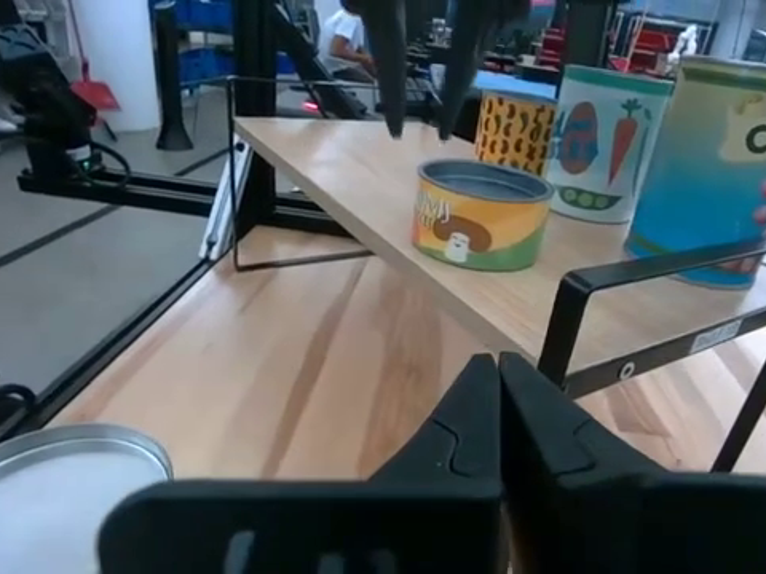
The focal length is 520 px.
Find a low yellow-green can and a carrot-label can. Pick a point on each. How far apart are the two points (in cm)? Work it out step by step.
Low yellow-green can: at (477, 214), depth: about 22.0 cm
Carrot-label can: at (608, 144), depth: about 30.0 cm
Gap in the image plane: about 9.7 cm
Depth gap = 30.0 - 22.0 = 8.0 cm
Straight-line distance = sqrt(gap in the image plane^2 + depth gap^2) = sqrt(9.7^2 + 8.0^2) = 12.6 cm
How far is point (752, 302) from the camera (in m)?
0.243
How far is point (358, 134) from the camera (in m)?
0.462
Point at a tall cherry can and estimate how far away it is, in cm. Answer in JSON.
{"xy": [736, 144], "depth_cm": 22.3}
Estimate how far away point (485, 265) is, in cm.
22.9
